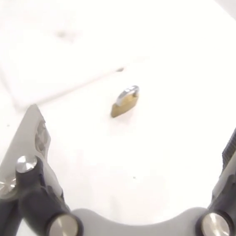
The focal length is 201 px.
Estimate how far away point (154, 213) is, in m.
0.25
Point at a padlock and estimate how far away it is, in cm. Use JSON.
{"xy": [124, 102], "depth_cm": 29.0}
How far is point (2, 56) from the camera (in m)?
0.31
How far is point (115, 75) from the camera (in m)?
0.34
